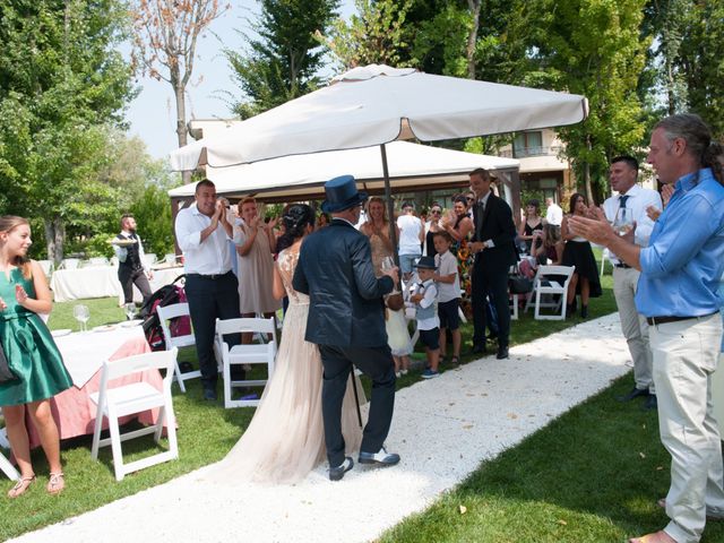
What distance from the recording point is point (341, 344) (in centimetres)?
374

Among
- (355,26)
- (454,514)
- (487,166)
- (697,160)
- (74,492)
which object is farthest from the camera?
(355,26)

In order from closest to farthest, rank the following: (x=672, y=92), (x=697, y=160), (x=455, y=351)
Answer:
(x=697, y=160) → (x=455, y=351) → (x=672, y=92)

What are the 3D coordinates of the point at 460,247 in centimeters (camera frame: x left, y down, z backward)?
(-142, -35, -841)

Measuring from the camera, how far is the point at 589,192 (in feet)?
88.9

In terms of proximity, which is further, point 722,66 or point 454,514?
point 722,66

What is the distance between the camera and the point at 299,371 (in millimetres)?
4305

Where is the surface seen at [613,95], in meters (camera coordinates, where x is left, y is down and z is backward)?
(-10.62, -7.42, -24.77)

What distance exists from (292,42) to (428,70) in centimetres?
669

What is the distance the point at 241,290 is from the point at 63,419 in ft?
10.2

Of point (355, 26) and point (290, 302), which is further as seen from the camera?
point (355, 26)

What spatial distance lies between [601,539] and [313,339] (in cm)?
198

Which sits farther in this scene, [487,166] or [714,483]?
[487,166]

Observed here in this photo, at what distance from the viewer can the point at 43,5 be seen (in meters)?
19.8

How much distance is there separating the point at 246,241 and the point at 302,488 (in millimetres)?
4111

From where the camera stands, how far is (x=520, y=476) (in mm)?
3850

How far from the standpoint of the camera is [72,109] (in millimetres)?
20047

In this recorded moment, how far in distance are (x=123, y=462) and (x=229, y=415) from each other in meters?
1.10

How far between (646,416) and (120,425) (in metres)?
4.55

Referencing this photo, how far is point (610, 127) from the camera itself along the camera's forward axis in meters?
25.0

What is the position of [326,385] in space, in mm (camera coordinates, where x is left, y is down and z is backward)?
(242, 772, -3984)

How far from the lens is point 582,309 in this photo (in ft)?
30.3

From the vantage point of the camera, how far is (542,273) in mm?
9320
